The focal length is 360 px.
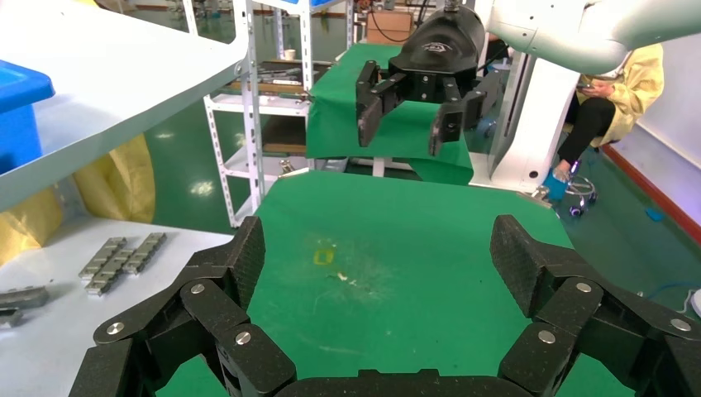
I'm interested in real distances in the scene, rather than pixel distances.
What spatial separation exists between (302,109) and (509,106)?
153.8cm

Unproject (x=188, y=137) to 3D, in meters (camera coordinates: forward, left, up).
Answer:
(3.082, 1.397, 0.561)

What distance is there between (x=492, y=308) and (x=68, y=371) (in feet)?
2.189

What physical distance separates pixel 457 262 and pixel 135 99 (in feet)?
1.737

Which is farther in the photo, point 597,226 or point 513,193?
point 597,226

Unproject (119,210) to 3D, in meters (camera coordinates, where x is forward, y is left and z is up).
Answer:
(0.907, 0.589, -0.019)

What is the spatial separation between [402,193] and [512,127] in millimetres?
1891

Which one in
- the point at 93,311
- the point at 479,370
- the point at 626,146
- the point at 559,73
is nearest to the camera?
the point at 479,370

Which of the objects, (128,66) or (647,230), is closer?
(128,66)

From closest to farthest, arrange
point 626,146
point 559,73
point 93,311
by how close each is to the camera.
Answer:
point 93,311 → point 559,73 → point 626,146

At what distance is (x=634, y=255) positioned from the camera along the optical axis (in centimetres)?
218.9

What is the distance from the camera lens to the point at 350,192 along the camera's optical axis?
2.648 feet

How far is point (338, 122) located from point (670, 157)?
107.56 inches

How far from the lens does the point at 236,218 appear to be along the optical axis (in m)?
2.135

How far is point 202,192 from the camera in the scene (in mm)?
2409

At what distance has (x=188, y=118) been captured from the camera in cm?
345.0

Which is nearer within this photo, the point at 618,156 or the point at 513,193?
the point at 513,193

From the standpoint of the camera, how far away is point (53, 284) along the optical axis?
70.4cm

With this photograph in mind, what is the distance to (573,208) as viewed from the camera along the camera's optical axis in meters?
2.515

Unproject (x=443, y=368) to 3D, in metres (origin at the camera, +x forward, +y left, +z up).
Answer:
(0.459, -0.118, -0.212)

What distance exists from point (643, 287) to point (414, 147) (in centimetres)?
156.5

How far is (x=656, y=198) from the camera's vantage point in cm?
268.4

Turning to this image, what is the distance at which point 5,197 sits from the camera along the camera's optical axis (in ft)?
0.833
